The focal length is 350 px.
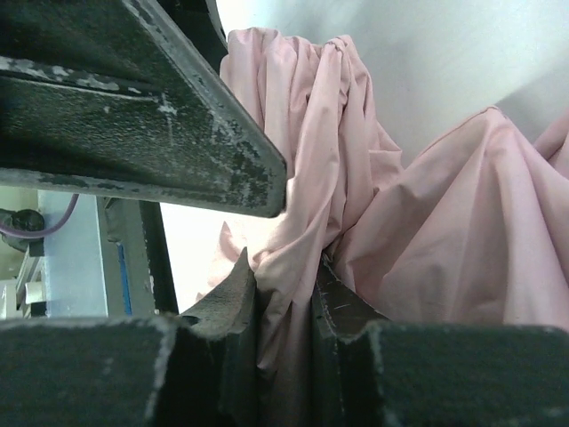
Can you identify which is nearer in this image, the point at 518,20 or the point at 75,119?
the point at 75,119

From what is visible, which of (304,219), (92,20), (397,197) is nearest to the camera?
(92,20)

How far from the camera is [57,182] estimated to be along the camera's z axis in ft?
0.286

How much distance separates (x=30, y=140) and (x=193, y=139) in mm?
39

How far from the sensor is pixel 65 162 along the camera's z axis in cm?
8.6

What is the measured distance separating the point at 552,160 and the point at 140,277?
314 millimetres

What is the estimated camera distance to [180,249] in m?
0.272

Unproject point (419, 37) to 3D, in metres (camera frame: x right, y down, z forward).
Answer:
(0.054, -0.072, 0.140)

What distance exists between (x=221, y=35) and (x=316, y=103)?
0.094m

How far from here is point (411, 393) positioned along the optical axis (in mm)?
30

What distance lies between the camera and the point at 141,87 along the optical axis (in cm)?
8.3

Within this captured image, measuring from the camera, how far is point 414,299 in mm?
123

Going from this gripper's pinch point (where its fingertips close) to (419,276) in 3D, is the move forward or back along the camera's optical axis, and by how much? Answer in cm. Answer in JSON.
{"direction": "back", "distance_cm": 2.8}

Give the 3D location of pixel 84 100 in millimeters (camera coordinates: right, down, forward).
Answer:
(-48, -27, 82)

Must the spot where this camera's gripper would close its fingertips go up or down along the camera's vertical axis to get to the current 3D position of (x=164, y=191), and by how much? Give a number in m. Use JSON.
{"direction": "up", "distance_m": 0.023}

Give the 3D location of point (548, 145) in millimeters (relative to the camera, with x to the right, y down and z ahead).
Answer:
(82, -22, 107)

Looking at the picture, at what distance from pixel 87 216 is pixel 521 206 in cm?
49.0

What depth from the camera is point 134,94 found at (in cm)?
8.3

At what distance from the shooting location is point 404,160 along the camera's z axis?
0.465 ft

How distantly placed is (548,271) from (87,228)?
49.6 centimetres

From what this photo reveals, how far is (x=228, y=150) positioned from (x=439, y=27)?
0.343 ft

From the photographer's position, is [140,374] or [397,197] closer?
[140,374]

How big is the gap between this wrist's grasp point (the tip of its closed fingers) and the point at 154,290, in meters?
0.195

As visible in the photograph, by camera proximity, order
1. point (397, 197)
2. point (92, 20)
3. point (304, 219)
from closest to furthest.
point (92, 20)
point (304, 219)
point (397, 197)

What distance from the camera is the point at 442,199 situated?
12.0 centimetres

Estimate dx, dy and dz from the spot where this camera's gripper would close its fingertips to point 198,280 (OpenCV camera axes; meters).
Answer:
(-0.062, 0.030, 0.104)

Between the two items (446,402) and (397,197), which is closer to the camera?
(446,402)
